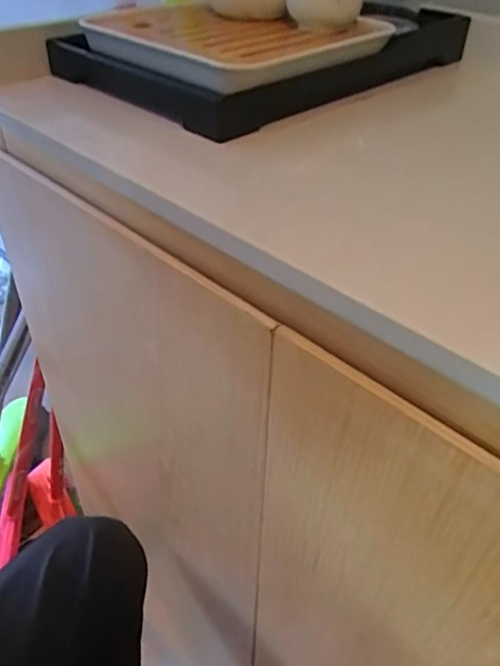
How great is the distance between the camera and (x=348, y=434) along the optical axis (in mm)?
292

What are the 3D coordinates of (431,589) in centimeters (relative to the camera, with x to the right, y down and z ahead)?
(9.6, 13.6, 29.9)

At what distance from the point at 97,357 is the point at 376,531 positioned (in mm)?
507

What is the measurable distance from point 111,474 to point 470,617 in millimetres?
694

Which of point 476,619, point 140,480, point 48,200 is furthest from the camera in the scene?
point 140,480

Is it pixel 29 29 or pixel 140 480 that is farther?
pixel 140 480

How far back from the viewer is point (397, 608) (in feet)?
1.087

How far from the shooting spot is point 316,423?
0.308 meters

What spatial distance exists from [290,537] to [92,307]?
378mm

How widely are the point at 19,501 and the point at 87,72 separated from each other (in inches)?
27.46

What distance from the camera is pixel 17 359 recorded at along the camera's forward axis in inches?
27.78

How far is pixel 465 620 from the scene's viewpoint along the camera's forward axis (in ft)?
0.950

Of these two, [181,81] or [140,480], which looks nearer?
[181,81]

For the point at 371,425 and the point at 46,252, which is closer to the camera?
the point at 371,425

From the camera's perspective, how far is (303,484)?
35.0 cm

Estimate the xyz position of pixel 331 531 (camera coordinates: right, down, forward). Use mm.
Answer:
(50, 122, 348)

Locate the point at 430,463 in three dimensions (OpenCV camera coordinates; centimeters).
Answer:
(8.2, 5.9, 25.6)

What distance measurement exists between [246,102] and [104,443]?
0.603 m

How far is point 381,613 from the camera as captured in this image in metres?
0.348

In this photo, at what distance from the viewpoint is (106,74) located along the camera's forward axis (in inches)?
18.14

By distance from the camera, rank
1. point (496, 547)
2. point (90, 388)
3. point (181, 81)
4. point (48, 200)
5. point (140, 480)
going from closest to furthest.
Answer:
point (496, 547) < point (181, 81) < point (48, 200) < point (90, 388) < point (140, 480)

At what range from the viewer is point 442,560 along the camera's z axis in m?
0.282

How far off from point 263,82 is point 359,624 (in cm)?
37.8
